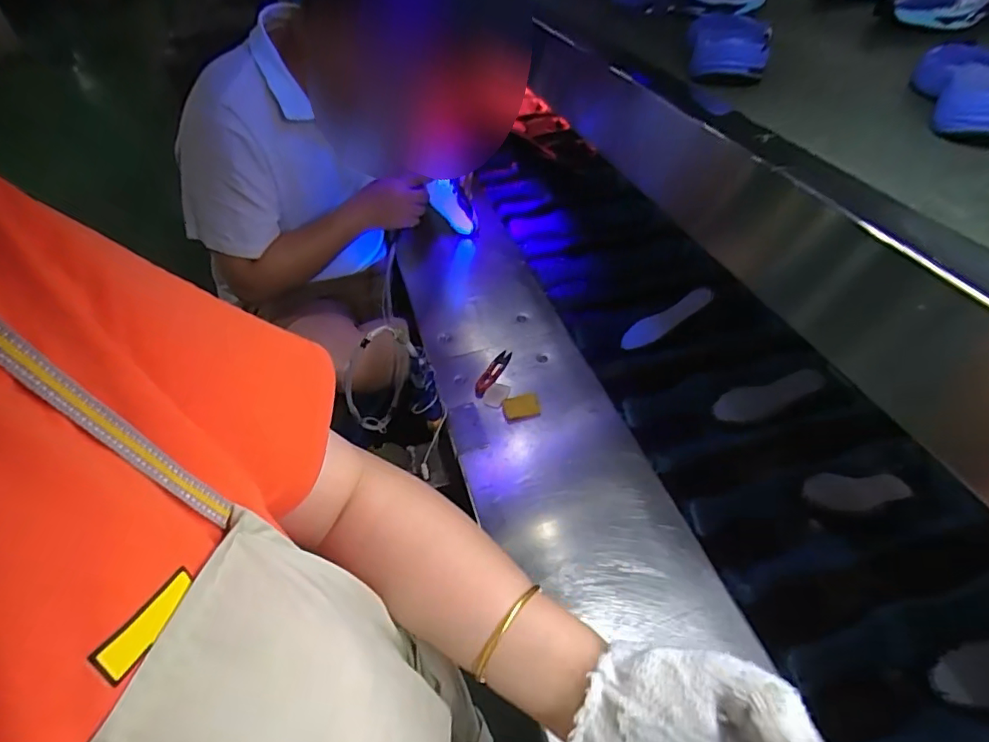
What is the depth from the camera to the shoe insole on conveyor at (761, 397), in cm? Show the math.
Edges: (713, 414), (825, 382)
Real span parallel to the image plane ≈ 17.7 cm
Span in the image = √((825 - 713)² + (414 - 382)²) = 116 px
Focal length ≈ 540 px
Distance = focal length · real span / span in the image = 540 · 17.7 / 116 = 82.4 cm
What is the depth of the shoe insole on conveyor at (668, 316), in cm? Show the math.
Edges: (620, 345), (714, 294)
Real span parallel to the image plane ≈ 18.7 cm
Span in the image = √((714 - 620)² + (345 - 294)²) = 107 px
Distance = focal length · real span / span in the image = 540 · 18.7 / 107 = 94.4 cm
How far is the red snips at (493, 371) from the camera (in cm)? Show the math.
Edges: (511, 351), (475, 396)
Real span parallel to the image plane ≈ 9.0 cm
Span in the image = √((511 - 475)² + (396 - 351)²) = 58 px
Distance = focal length · real span / span in the image = 540 · 9.0 / 58 = 83.8 cm
